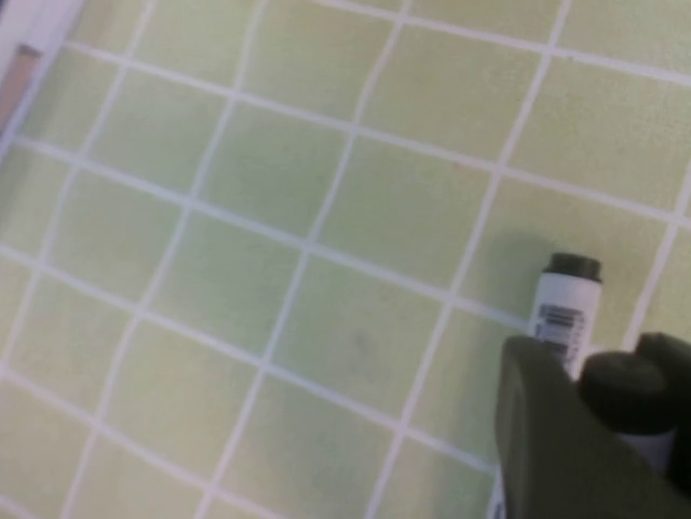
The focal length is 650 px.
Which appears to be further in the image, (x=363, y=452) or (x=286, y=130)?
(x=286, y=130)

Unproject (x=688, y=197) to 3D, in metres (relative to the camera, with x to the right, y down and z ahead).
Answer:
(0.095, -0.019, 0.179)

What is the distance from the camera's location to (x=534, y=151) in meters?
0.194

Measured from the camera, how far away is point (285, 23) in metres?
0.227

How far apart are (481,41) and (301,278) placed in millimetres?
93

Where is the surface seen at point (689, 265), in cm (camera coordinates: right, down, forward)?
(9.4, 0.0, 17.6)

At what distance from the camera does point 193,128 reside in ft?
0.757

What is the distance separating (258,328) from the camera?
211 millimetres

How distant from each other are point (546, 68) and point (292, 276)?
10.0 cm

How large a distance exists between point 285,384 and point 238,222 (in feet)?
0.186

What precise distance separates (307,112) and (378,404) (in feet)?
0.323

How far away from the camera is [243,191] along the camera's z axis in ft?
0.724

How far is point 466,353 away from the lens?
0.190 m

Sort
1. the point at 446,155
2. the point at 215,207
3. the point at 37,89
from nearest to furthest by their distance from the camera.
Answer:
1. the point at 446,155
2. the point at 215,207
3. the point at 37,89

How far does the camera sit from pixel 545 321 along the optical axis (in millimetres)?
176

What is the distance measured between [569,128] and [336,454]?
11.9 cm

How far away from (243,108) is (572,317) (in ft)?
0.420

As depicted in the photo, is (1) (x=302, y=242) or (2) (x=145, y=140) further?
(2) (x=145, y=140)

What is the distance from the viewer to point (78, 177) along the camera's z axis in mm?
243

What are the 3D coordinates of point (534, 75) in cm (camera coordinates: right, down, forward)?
(6.0, -5.8, 19.8)

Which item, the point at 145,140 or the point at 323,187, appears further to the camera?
the point at 145,140

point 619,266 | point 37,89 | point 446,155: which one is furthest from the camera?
point 37,89

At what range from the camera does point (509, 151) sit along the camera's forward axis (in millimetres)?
197
